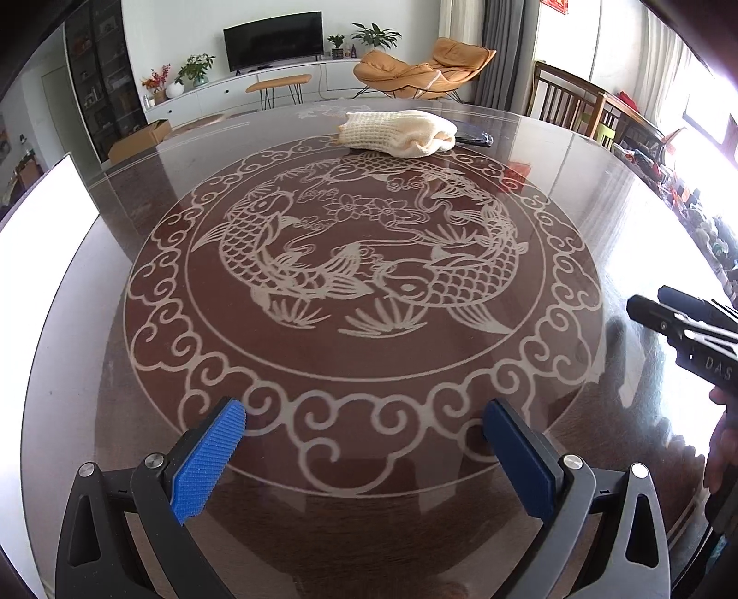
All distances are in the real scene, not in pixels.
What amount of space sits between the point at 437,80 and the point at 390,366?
1793 millimetres

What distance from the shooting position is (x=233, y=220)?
0.19 meters

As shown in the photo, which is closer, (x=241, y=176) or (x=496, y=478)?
(x=496, y=478)

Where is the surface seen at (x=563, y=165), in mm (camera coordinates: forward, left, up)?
(271, -277, 212)

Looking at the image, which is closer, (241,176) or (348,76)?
(241,176)

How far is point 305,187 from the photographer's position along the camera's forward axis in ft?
0.68

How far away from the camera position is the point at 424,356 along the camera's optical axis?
0.13m

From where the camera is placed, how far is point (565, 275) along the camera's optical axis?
0.515 feet

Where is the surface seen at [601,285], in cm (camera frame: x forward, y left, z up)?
(15.4, -17.8, 2.6)

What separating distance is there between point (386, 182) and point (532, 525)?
243 millimetres

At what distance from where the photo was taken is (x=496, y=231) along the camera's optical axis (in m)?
0.18

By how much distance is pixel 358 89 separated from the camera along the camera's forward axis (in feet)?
6.37

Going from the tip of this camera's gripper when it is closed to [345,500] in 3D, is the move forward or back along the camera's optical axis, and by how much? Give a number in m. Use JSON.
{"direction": "back", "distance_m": 0.036}

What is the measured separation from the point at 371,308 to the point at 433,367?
0.140 ft

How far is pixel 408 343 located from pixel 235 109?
9.450ft

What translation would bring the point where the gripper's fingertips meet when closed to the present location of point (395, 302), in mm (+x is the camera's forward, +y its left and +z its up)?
(14, -18, 43)

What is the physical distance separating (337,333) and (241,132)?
35.0 centimetres

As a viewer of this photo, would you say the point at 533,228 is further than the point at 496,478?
Yes

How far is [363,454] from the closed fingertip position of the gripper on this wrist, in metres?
0.03

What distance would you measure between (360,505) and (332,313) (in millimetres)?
90

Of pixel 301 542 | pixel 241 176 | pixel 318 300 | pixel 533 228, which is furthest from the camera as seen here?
pixel 241 176

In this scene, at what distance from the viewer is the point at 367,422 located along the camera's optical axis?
11.2 centimetres

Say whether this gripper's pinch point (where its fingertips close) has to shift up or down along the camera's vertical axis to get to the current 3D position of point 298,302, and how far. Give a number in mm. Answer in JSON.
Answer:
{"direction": "up", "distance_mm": 44}

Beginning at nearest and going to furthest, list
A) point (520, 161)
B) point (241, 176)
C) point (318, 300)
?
point (318, 300) → point (241, 176) → point (520, 161)

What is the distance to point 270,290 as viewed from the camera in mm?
150

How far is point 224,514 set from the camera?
88 mm

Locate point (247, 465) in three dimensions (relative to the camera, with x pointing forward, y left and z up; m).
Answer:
(0.101, 0.047, -0.061)
